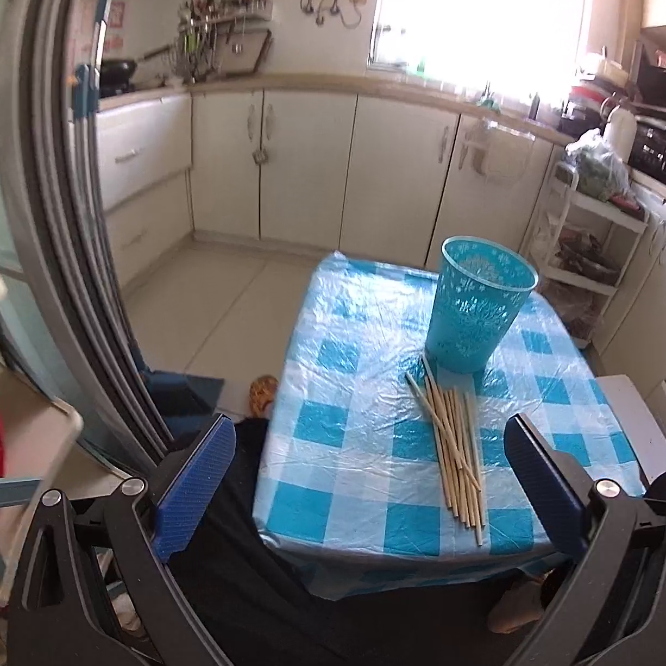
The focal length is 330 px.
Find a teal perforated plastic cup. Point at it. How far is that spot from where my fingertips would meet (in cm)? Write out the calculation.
Where the fingertips would meet: pixel (366, 409), depth ≈ 13.1 cm
Teal perforated plastic cup: pixel (479, 312), depth ≈ 39.1 cm
Forward = object depth − fingertip depth = 39.1 − 13.1 = 26.0 cm
Right of the fingertips ≈ 13.7 cm
Down from the fingertips ≈ -4.7 cm
Straight-line distance = √(forward² + right² + down²) = √(26.0² + 13.7² + (-4.7)²) = 29.8 cm
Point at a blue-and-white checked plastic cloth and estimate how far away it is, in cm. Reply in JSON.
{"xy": [349, 432], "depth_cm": 36.4}
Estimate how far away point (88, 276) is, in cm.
27.6
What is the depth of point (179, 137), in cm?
104.3
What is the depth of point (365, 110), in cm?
101.6
